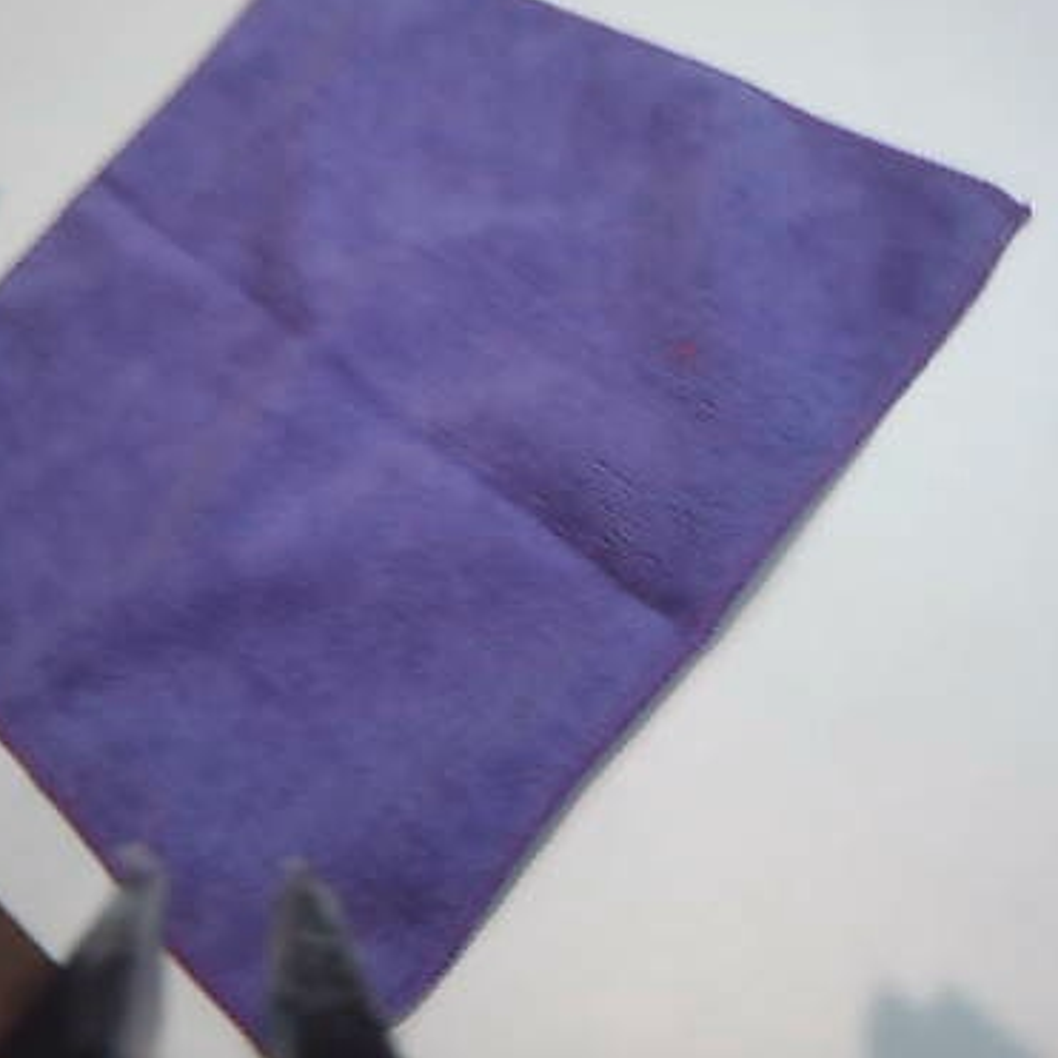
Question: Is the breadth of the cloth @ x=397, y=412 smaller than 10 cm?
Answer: no

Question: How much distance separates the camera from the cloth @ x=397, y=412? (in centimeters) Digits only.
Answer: 39.1

